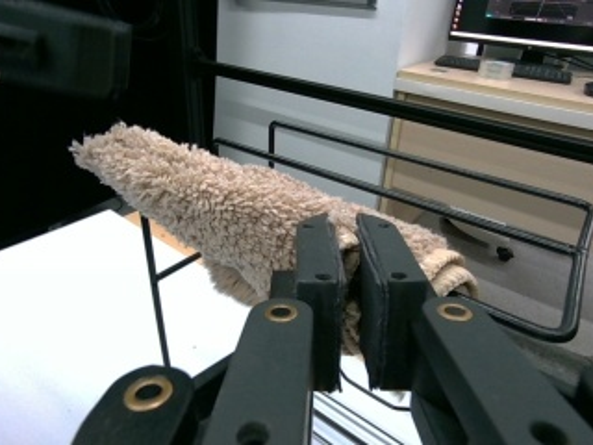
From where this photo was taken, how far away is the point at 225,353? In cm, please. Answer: Around 43.2 centimetres.
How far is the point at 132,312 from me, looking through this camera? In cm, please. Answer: Around 48.0 centimetres.
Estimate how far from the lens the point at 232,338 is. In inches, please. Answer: Around 17.7 inches.
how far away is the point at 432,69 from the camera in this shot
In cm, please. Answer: Around 132.3 centimetres.
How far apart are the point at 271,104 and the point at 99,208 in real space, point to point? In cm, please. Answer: Around 86.5 centimetres.
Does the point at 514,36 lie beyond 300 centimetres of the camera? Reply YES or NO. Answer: NO.
